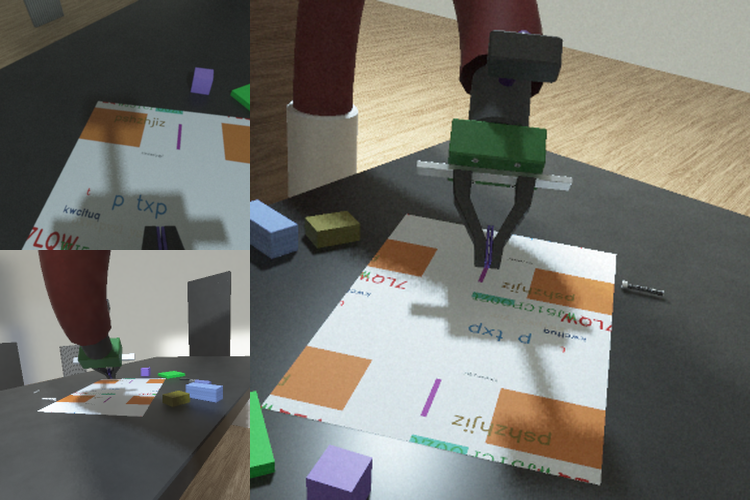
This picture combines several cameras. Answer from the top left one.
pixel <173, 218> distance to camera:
167 mm.
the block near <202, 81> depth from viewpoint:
259 mm.
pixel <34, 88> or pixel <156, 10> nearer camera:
Pixel <34, 88>.
